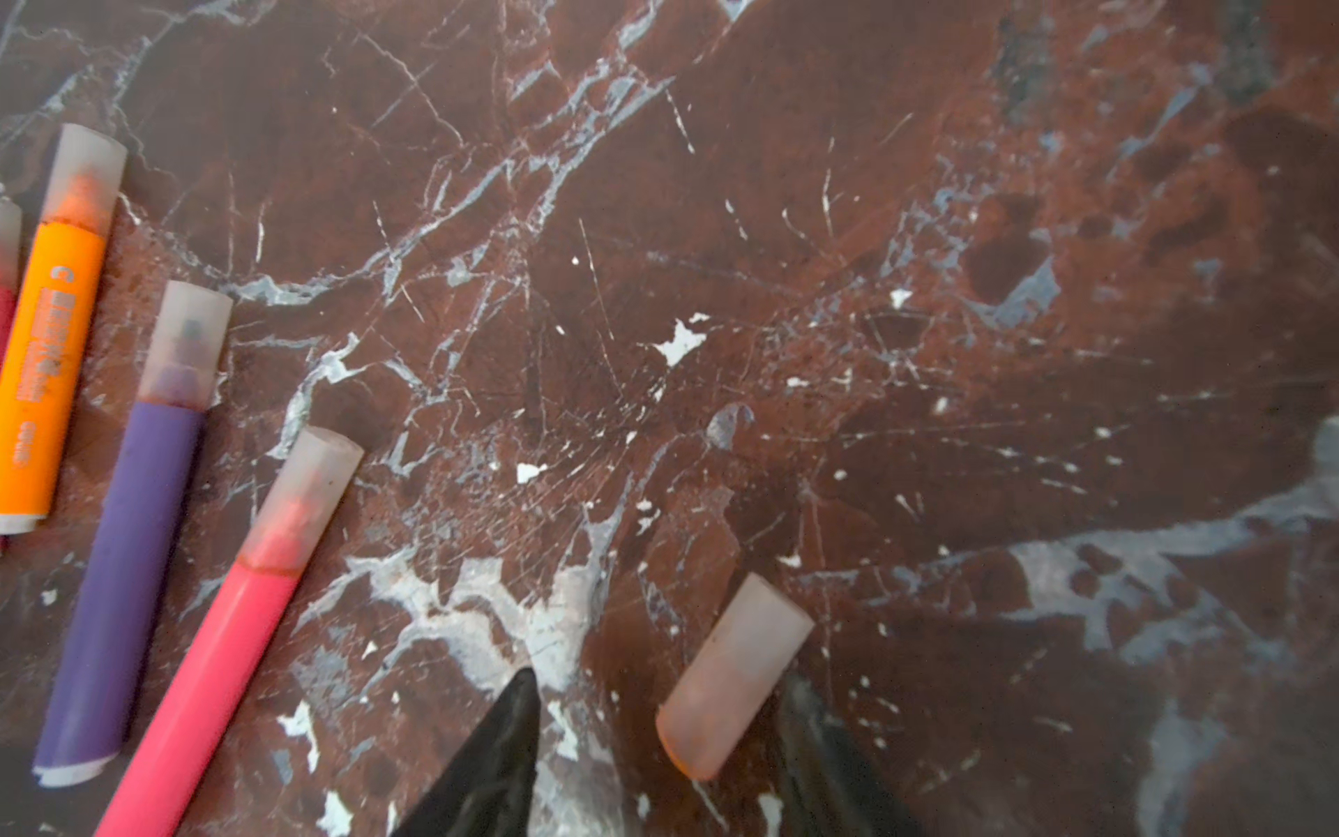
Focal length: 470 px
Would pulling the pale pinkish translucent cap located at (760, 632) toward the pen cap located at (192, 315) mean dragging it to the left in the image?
Yes
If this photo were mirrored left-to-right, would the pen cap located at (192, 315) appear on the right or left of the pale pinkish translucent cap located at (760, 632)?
Right
